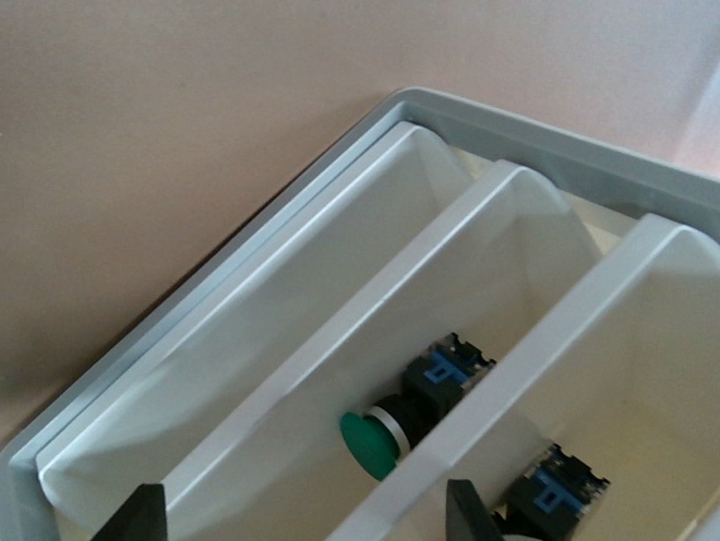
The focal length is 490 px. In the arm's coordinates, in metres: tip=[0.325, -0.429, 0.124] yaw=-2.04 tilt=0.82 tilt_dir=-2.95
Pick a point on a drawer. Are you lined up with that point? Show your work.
Drawer: pixel (537, 348)
Spot straight below the gripper: (251, 412)
Gap right in the picture ≈ 0.084 m
Gap up in the picture ≈ 0.035 m
Picture right, in the arm's axes = (cos(yaw), sin(yaw)) = (cos(-2.04), sin(-2.04)) = (-0.452, -0.892)
Picture up, in the arm's axes = (-sin(yaw), cos(yaw)) = (0.892, -0.452)
Move = gap right × picture right + gap up × picture up = 0.084 × (-0.452, -0.892) + 0.035 × (0.892, -0.452) = (-0.007, -0.091) m
Goal = tip + move = (0.325, -0.429) + (-0.007, -0.091) = (0.318, -0.520) m
Distance to move = √((-0.007)² + (-0.091)²) = 0.091 m
Lined up (within 0.02 m)? 0.091 ≥ 0.02, so no
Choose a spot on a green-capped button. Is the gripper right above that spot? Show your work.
Green-capped button: pixel (373, 441)
Spot straight below the gripper: (251, 412)
Gap right in the picture ≈ 0.046 m
Gap up in the picture ≈ -0.033 m
Picture right, in the arm's axes = (cos(yaw), sin(yaw)) = (cos(-2.04), sin(-2.04)) = (-0.452, -0.892)
Picture up, in the arm's axes = (-sin(yaw), cos(yaw)) = (0.892, -0.452)
Move = gap right × picture right + gap up × picture up = 0.046 × (-0.452, -0.892) + (-0.033) × (0.892, -0.452) = (-0.050, -0.026) m
Goal = tip + move = (0.325, -0.429) + (-0.050, -0.026) = (0.275, -0.455) m
Distance to move = √((-0.050)² + (-0.026)²) = 0.056 m
Lined up (within 0.02 m)? 0.056 ≥ 0.02, so no
